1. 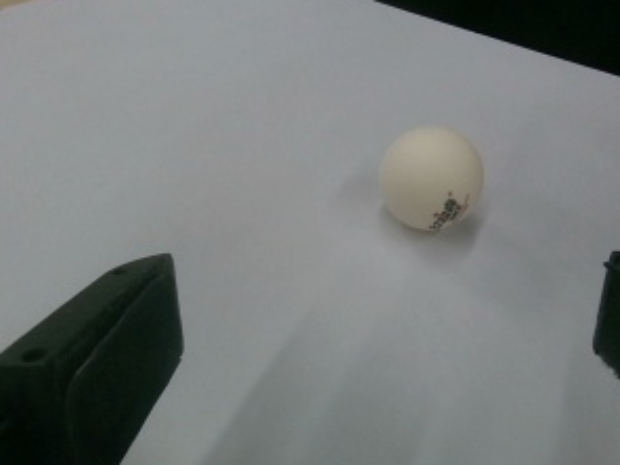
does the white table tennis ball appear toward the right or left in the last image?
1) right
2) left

1)

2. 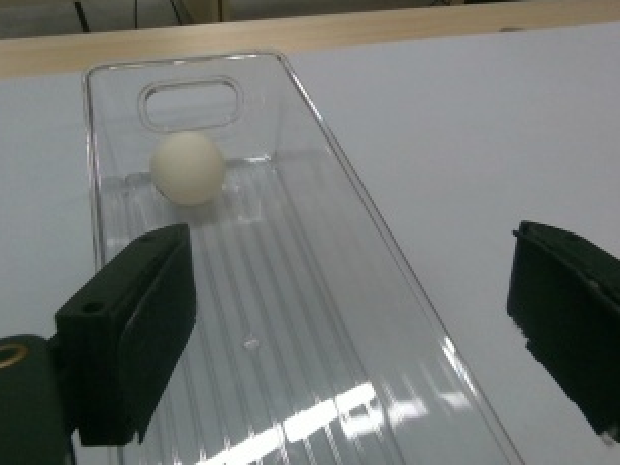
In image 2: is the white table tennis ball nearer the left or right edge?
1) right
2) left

2)

